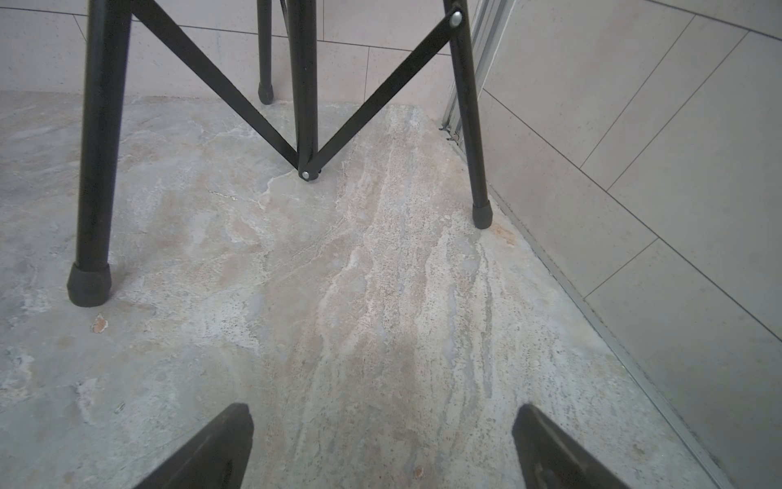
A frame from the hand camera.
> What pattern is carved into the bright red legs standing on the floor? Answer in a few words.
The legs are black and plain.
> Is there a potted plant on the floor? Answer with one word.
No
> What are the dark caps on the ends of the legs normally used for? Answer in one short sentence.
They keep the legs from slipping and protect the floor from scratches.
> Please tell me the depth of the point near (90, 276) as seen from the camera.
159mm
